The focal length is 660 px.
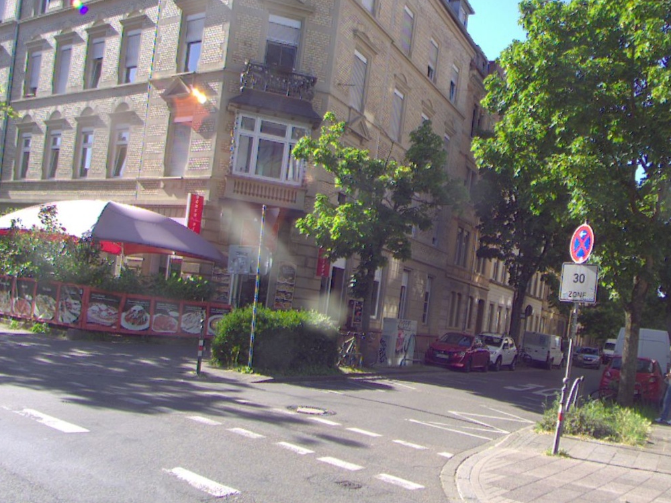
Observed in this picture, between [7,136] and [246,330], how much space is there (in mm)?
23344

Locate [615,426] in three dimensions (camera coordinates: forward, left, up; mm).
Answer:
(11062, -4944, -2962)

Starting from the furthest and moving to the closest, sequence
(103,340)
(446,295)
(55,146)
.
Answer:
(446,295), (55,146), (103,340)

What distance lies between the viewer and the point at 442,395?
1522 centimetres

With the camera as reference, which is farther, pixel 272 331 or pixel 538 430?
pixel 272 331

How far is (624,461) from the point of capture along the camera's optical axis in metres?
8.63

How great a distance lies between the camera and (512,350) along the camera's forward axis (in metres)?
30.0

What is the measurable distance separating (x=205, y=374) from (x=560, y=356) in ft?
100

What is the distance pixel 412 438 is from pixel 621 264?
7.65 m

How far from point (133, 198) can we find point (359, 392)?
15.4m

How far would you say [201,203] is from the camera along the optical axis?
74.9 feet

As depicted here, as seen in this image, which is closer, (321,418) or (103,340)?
(321,418)

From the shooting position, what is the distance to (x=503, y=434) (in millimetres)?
10454

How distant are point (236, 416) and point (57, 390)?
2515 mm

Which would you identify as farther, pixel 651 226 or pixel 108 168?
pixel 108 168

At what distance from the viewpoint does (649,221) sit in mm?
13582

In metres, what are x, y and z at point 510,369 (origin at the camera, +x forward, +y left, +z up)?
(30.34, -8.28, -5.36)

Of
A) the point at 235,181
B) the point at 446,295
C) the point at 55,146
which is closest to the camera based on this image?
the point at 235,181

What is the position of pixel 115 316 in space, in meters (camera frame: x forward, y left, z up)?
(17.11, 5.44, -1.61)

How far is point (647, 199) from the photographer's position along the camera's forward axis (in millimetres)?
13857

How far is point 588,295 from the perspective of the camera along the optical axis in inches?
397

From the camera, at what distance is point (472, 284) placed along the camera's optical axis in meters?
39.1

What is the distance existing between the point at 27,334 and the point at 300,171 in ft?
31.8
